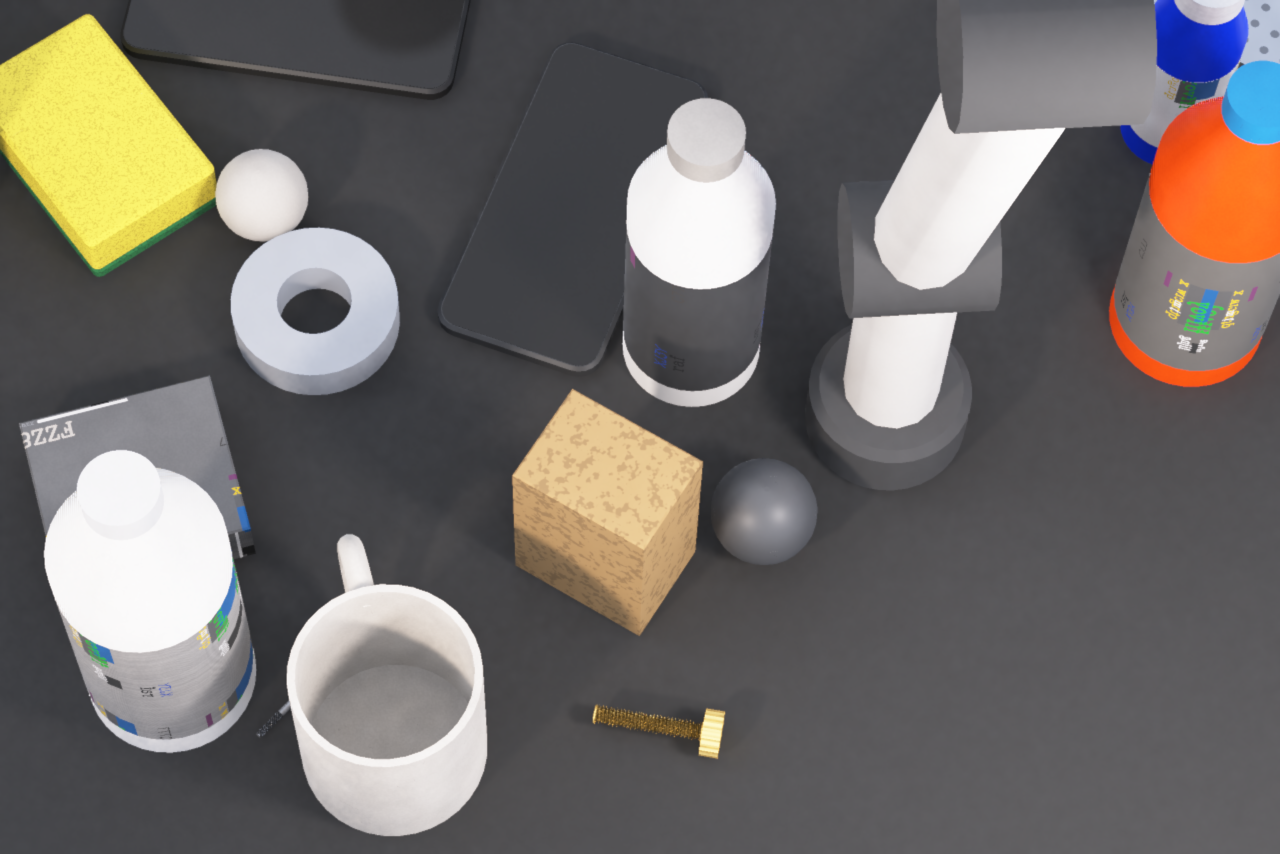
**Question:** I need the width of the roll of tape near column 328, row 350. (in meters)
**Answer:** 0.07 meters

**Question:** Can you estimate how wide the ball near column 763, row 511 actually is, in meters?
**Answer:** 0.04 meters

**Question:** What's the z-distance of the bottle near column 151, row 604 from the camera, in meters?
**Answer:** 1.24 meters

